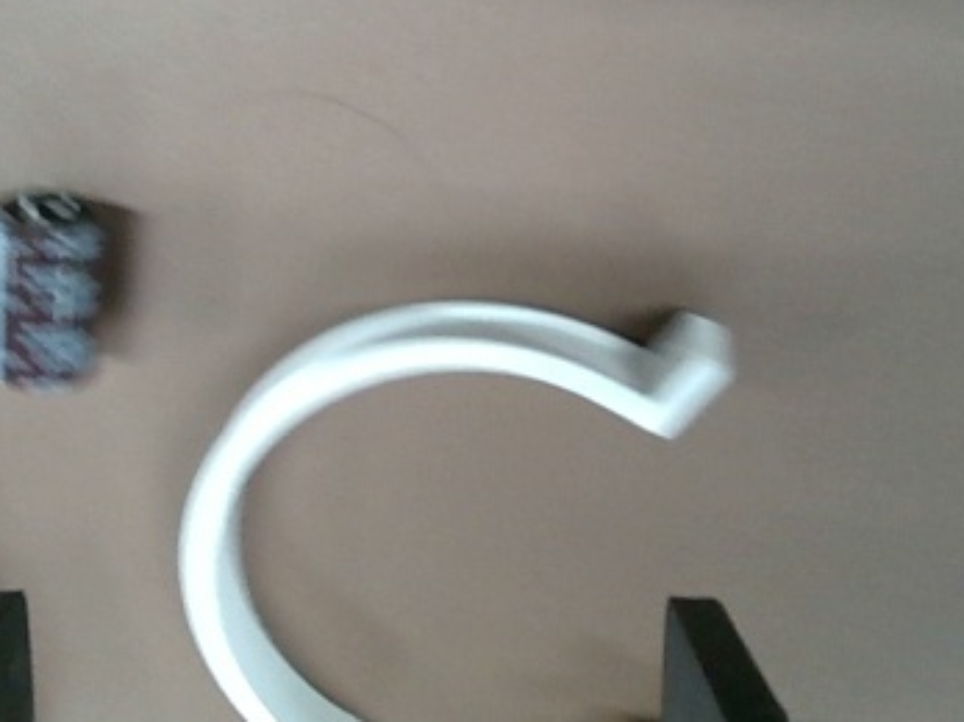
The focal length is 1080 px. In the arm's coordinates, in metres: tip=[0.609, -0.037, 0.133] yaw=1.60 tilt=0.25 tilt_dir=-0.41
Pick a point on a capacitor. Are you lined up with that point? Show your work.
Capacitor: at (45, 234)
Going straight down, the gripper lands at: (419, 357)
Error right in the picture ≈ -0.094 m
Error up in the picture ≈ 0.031 m
Picture right, in the arm's axes = (cos(yaw), sin(yaw)) = (cos(1.60), sin(1.60)) = (-0.029, 1.000)
Picture up, in the arm's axes = (-sin(yaw), cos(yaw)) = (-1.000, -0.029)
Move = error right * picture right + error up * picture up = -0.094 * (-0.029, 1.000) + 0.031 * (-1.000, -0.029) = (-0.028, -0.095) m
Target = tip + move = (0.609, -0.037) + (-0.028, -0.095) = (0.581, -0.132) m
Distance to move = sqrt((-0.028)^2 + (-0.095)^2) = 0.099 m
Lined up (within 0.02 m)? 0.099 >= 0.02, so no
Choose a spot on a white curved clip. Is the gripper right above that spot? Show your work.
White curved clip: at (657, 387)
Going straight down, the gripper lands at: (419, 357)
Error right in the picture ≈ 0.060 m
Error up in the picture ≈ -0.009 m
Picture right, in the arm's axes = (cos(yaw), sin(yaw)) = (cos(1.60), sin(1.60)) = (-0.029, 1.000)
Picture up, in the arm's axes = (-sin(yaw), cos(yaw)) = (-1.000, -0.029)
Move = error right * picture right + error up * picture up = 0.060 * (-0.029, 1.000) + (-0.009) * (-1.000, -0.029) = (0.007, 0.060) m
Target = tip + move = (0.609, -0.037) + (0.007, 0.060) = (0.616, 0.023) m
Distance to move = sqrt(0.007^2 + 0.060^2) = 0.060 m
Lined up (within 0.02 m)? 0.060 >= 0.02, so no
